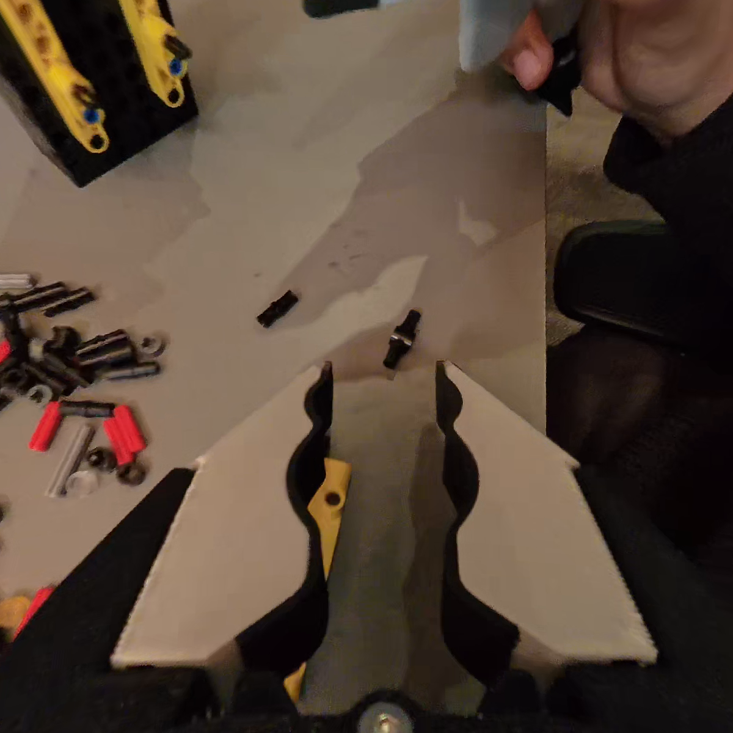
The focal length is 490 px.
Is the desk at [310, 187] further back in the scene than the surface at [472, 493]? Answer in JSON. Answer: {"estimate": true}
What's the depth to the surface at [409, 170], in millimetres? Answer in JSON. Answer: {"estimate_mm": 213}
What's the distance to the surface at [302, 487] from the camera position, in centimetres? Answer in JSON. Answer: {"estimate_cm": 10}
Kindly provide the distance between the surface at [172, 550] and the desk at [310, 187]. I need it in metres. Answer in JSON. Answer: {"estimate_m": 0.16}
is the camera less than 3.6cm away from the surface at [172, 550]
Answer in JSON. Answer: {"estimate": false}
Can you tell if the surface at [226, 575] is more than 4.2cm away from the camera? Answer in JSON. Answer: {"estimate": true}
